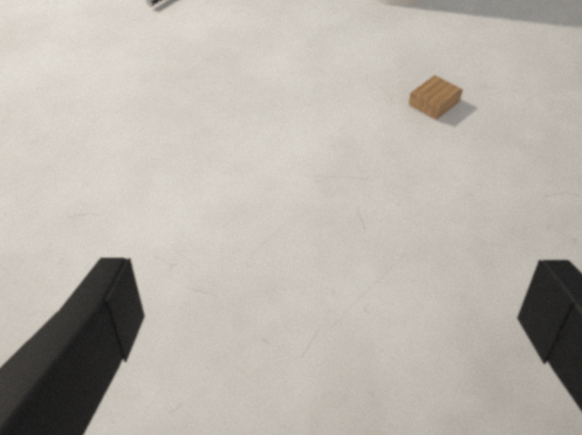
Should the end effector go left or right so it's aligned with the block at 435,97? Should be right.
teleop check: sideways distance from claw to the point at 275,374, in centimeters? My estimate is 1.8 centimeters left.
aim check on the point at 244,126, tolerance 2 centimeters no
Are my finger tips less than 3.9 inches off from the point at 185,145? no
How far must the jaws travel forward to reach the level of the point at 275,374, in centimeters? 2.9 centimeters from the fingertips.
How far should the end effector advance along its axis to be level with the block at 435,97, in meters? 0.168 meters forward.
